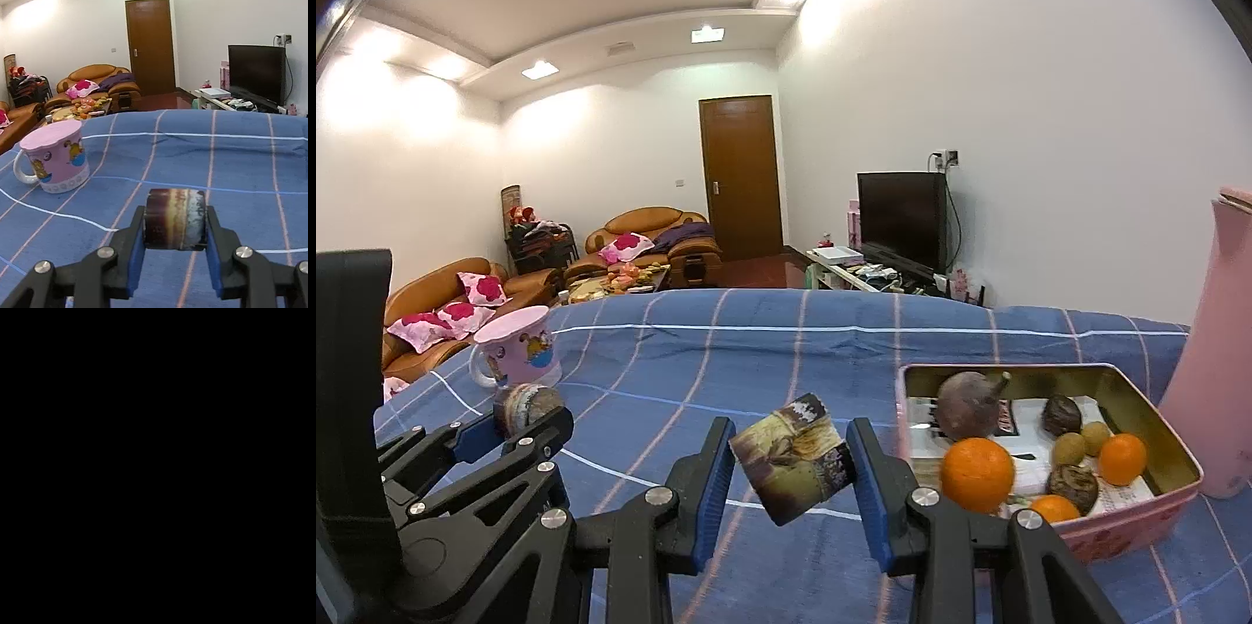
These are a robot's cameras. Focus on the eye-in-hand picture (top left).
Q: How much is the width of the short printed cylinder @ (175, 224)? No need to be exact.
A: 3 centimetres
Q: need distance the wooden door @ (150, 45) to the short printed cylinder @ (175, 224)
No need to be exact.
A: 439 centimetres
